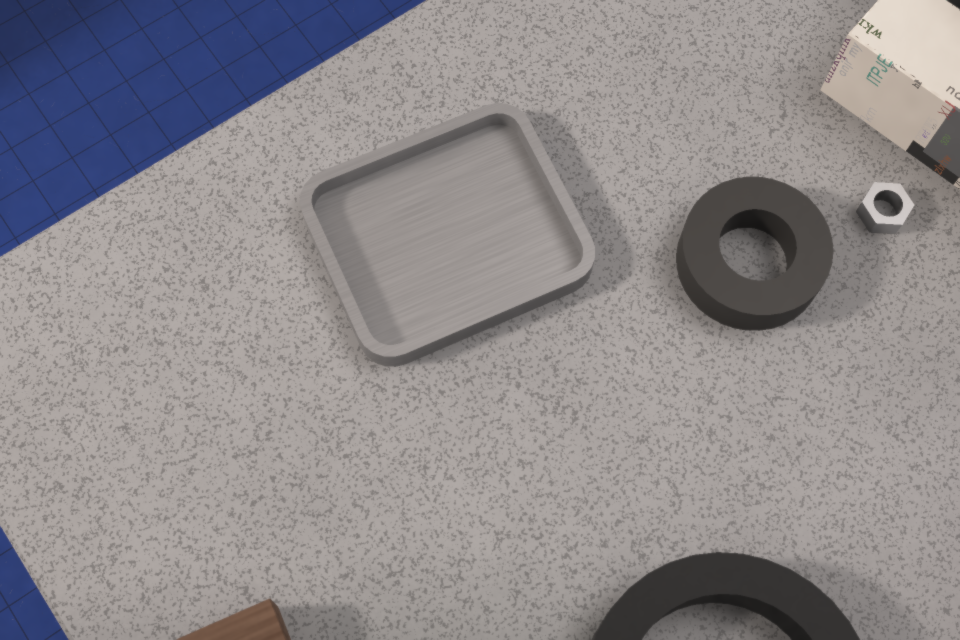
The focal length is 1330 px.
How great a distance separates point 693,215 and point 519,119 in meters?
0.086

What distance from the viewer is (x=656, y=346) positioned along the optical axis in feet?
1.817

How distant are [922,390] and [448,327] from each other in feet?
0.645

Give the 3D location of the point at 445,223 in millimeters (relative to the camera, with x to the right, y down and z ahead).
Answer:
(-15, -41, 569)

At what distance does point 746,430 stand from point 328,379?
0.172 meters

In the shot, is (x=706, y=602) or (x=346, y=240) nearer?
(x=706, y=602)

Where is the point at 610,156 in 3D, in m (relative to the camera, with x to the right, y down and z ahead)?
(0.057, -0.072, 0.584)

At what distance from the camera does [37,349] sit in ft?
1.808

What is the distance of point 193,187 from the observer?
1.893ft

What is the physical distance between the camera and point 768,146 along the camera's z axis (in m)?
0.586

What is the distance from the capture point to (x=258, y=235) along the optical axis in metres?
0.569

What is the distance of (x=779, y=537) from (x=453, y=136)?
8.53 inches

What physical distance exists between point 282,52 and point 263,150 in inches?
39.29

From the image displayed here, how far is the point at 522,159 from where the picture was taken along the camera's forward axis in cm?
58.0

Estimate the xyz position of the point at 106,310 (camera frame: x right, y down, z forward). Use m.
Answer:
(-0.156, -0.004, 0.557)

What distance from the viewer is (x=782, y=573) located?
1.635 ft

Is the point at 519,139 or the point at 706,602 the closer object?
the point at 706,602

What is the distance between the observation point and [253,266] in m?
0.565

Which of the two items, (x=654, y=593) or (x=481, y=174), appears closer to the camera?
(x=654, y=593)

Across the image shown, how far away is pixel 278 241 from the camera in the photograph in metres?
0.569

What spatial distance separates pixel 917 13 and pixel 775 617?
0.837 ft
